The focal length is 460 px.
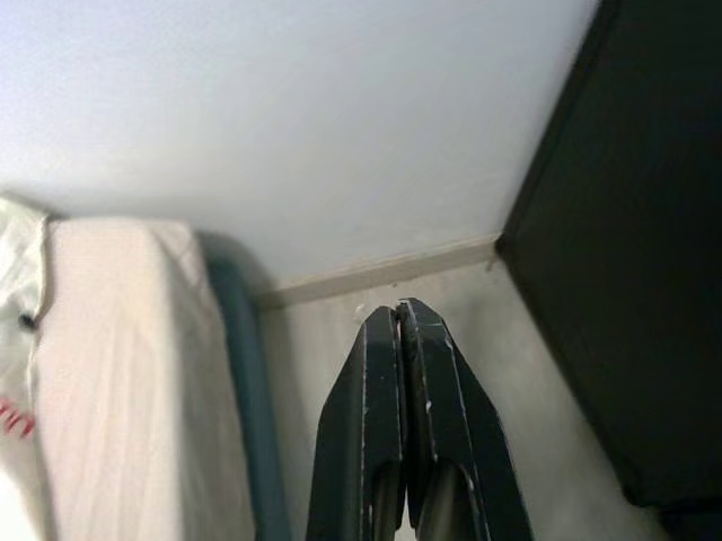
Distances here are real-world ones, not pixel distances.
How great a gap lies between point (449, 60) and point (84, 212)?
19.23 inches

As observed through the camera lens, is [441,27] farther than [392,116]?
No

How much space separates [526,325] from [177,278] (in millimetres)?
637

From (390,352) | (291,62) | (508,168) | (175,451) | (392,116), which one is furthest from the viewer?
(508,168)

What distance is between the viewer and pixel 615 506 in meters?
0.774

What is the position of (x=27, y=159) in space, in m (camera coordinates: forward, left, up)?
(0.510, 0.373, 0.125)

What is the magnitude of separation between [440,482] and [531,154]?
716 mm

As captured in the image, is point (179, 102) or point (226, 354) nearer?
point (179, 102)

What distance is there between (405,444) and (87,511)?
430mm

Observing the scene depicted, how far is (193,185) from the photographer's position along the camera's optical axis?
1.959 feet

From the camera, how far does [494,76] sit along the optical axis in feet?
1.835

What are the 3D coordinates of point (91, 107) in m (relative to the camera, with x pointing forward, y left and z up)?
(0.477, 0.283, 0.171)

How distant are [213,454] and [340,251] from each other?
421 millimetres

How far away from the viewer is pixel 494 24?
0.500 meters

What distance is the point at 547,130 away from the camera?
636 millimetres

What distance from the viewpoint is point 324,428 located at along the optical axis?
0.073 meters

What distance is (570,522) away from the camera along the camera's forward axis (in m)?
0.767

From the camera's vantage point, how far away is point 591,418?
74.5cm

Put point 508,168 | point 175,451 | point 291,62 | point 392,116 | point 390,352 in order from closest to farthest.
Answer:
point 390,352 < point 175,451 < point 291,62 < point 392,116 < point 508,168

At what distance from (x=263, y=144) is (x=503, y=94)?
0.309 metres

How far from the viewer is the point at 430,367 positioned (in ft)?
0.250

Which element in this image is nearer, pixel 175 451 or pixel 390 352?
pixel 390 352

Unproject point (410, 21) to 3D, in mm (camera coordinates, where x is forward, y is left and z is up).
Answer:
(473, -45, 257)
